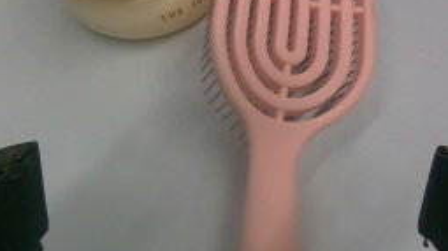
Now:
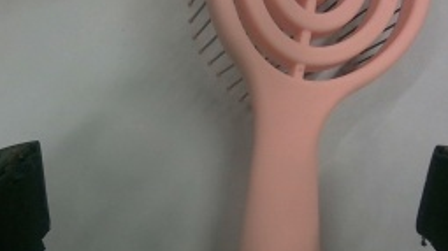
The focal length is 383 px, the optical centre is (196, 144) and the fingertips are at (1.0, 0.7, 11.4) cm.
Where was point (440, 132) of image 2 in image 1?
[397, 160]
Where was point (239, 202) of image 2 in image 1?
[240, 217]
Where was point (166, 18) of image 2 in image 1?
[183, 79]
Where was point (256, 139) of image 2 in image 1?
[249, 164]
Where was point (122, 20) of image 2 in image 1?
[150, 80]
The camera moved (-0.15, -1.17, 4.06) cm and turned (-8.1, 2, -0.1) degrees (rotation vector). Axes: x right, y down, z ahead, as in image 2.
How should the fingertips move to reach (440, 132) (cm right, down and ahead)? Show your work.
In image 1: (397, 160)
Lens distortion: small
With the camera's turn undone = (397, 160) rotated by (8.1, -2, 0.1) degrees = (381, 106)
Shift in x = 381 − 440 = -59 px
Pixels from centre = 381 − 196 = 185 px
Depth = (focal length × move right − pixels from centre × move ahead) / shift = (383 × (-0.15) − 185 × 4.06) / (-59) = (-57.45 − 751.1) / (-59) = -808.55 / (-59) = 13.7 cm
Right of the camera = (x − centre x) × depth / focal length = (440 − 196) × 13.7 / 383 = 8.7 cm
Down from the camera = (y − centre y) × depth / focal length = (132 − 144) × 13.7 / 383 = -0.4 cm
From the fingertips = (right, down, depth) − fingertips = (8.7, -0.4, 13.7) − (1.0, 0.7, 11.4) = (7.7, -1.1, 2.3) cm
Would closing now pinch that exact spot? no
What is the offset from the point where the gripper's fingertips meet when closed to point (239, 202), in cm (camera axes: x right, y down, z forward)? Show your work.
In image 1: (240, 217)
Lens distortion: small
With the camera's turn undone = (240, 217) rotated by (8.1, -2, 0.1) degrees = (226, 162)
Shift in y = 162 − 202 = -40 px
Pixels from centre = 162 − 144 = 18 px
Depth = (focal length × move down − pixels from centre × move ahead) / shift = (383 × (-1.17) − 18 × 4.06) / (-40) = (-448.11 − 73.08) / (-40) = -521.19 / (-40) = 13.0 cm
Right of the camera = (x − centre x) × depth / focal length = (239 − 196) × 13.0 / 383 = 1.5 cm
Down from the camera = (y − centre y) × depth / focal length = (202 − 144) × 13.0 / 383 = 2.0 cm
From the fingertips = (right, down, depth) − fingertips = (1.5, 2.0, 13.0) − (1.0, 0.7, 11.4) = (0.5, 1.3, 1.6) cm
Would closing now pinch that exact spot? maybe
